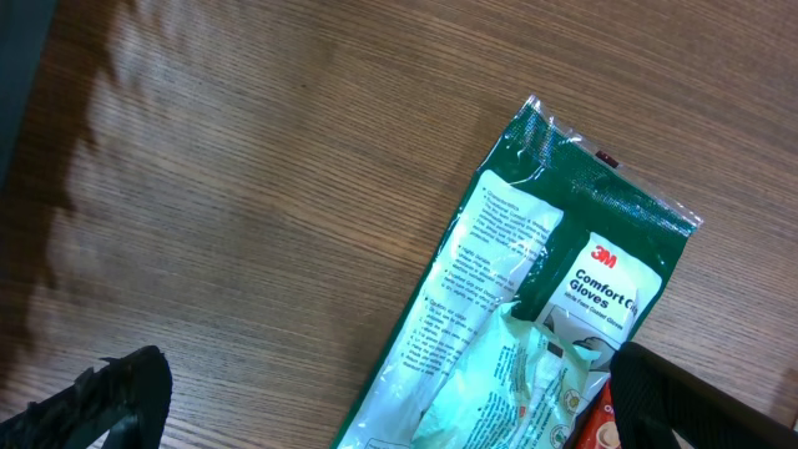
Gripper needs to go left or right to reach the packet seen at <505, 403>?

right

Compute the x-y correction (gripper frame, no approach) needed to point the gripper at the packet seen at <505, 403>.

right: 53 millimetres; down: 93 millimetres

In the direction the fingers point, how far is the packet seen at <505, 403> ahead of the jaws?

approx. 69 millimetres

